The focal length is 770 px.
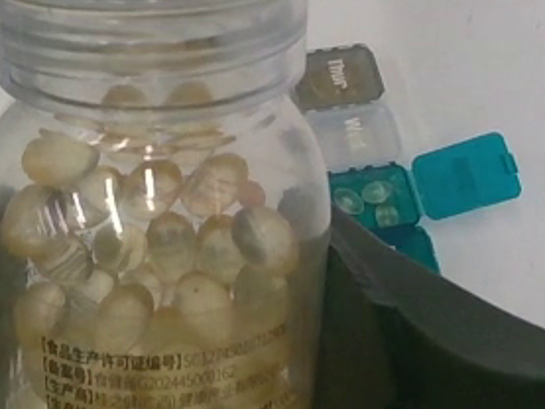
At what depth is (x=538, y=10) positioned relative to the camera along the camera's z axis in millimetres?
402

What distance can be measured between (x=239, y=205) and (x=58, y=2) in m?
0.030

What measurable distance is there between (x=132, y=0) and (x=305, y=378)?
0.201ft

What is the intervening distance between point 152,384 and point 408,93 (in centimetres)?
30.3

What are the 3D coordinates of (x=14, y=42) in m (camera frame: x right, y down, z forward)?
(-0.028, -0.018, 0.079)

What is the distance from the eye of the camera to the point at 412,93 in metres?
0.376

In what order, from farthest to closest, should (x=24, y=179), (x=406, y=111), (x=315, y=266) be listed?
1. (x=406, y=111)
2. (x=315, y=266)
3. (x=24, y=179)

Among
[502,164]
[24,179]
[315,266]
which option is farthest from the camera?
[502,164]

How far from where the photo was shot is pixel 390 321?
8.8 centimetres

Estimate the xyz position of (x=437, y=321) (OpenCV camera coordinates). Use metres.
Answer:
(0.017, 0.012, 0.088)

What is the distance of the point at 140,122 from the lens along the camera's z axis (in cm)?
8.2

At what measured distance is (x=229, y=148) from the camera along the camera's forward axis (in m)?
0.087

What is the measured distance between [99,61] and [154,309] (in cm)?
2.9

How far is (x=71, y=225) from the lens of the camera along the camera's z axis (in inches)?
3.31

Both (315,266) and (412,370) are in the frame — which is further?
(315,266)

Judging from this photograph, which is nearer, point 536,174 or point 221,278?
point 221,278

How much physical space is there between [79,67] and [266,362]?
0.145 feet

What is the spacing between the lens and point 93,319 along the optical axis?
0.088m

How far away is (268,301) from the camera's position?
95 millimetres

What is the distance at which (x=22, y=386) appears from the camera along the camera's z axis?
0.096 m

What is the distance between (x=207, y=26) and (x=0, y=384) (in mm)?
58

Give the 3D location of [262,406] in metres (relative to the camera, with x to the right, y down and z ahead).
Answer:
(-0.002, 0.025, 0.102)

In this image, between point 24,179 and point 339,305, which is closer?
point 24,179
